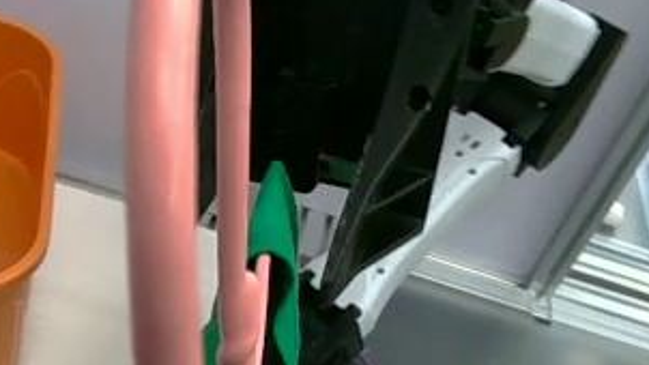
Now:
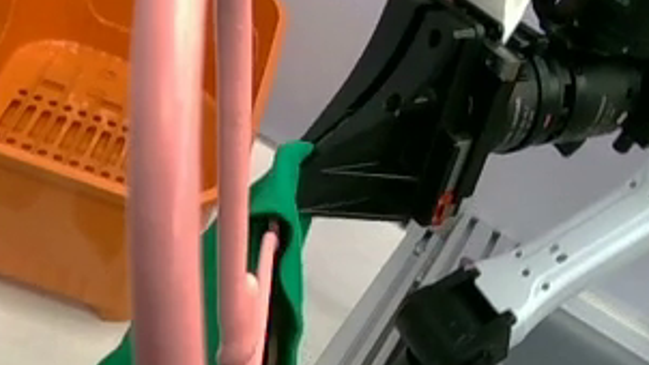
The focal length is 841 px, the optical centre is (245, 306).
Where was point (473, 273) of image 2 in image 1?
[308, 275]
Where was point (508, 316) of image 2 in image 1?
[352, 310]
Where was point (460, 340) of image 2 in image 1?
[312, 347]
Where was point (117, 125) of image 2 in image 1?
out of view
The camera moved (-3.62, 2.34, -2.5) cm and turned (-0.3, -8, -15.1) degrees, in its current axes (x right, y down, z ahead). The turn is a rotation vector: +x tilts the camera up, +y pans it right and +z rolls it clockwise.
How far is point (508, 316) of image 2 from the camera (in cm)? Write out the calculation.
In image 1: (352, 310)
Lens distortion: small
Without the rotation = (352, 310) rotated by (0.3, 8, 15.1) degrees = (469, 350)
Shift in x = 469 - 508 = -39 px
Pixels from centre = 469 - 245 = 224 px
Depth = (focal length * move right - pixels from centre * move ahead) / shift = (841 * (-3.62) - 224 * (-2.5)) / (-39) = (-3044.42 - (-560)) / (-39) = -2484.42 / (-39) = 63.7 cm
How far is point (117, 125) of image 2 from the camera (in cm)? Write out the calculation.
In image 1: out of view, so can't triangulate
Depth ≈ 86.4 cm
